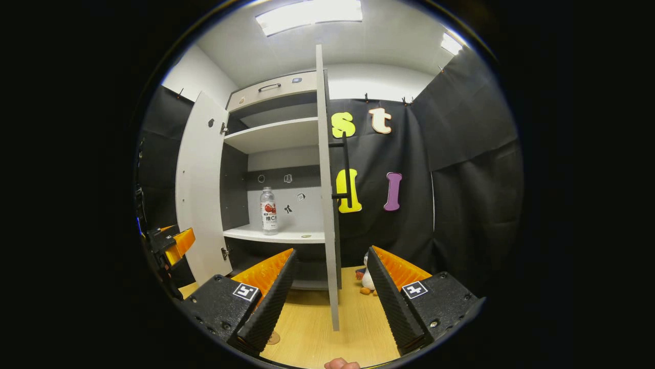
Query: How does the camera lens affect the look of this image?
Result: The wide fisheye lens gives a round view with curved lines and black corners.
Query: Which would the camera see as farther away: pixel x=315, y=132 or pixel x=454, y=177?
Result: pixel x=454, y=177
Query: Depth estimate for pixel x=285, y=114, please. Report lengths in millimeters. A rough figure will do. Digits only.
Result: 630
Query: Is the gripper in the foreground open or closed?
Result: It is open
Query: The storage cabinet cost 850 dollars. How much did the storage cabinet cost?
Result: The storage cabinet cost 850 dollars.
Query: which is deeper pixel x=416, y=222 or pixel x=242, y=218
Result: pixel x=416, y=222
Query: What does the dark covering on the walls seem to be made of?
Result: Black fabric
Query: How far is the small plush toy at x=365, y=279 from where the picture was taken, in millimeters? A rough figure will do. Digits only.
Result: 509
